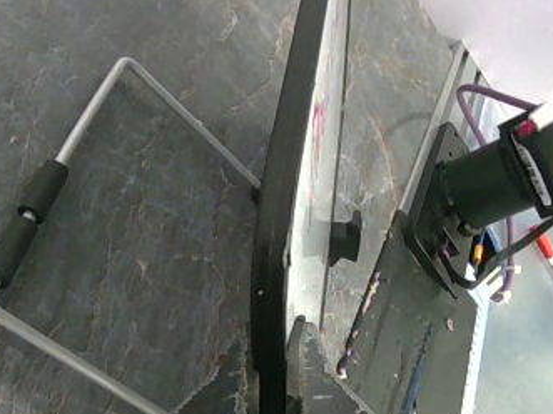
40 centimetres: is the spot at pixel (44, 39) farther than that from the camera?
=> No.
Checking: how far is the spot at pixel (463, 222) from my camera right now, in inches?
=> 21.4 inches.
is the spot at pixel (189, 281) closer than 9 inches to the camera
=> No.
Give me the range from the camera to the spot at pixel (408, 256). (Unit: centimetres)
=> 47.8 centimetres.
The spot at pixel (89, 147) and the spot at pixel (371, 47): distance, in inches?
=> 14.0 inches.
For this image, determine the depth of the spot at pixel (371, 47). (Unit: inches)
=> 23.0 inches.
